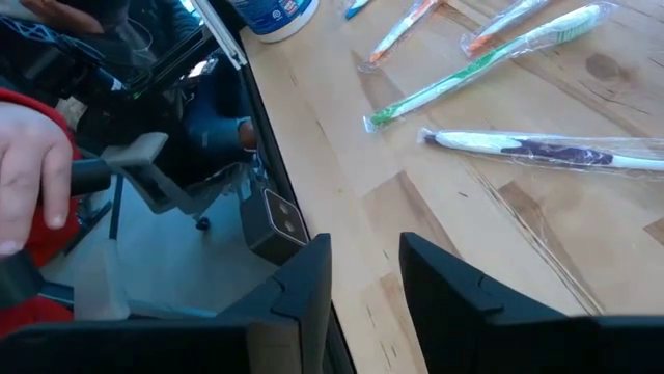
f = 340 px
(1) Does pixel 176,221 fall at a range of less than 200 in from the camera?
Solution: Yes
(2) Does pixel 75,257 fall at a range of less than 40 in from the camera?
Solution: No
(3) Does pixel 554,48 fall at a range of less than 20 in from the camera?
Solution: Yes
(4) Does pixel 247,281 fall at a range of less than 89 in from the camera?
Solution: Yes
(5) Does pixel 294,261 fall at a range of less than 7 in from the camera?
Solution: Yes
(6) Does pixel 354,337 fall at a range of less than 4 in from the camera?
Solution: No
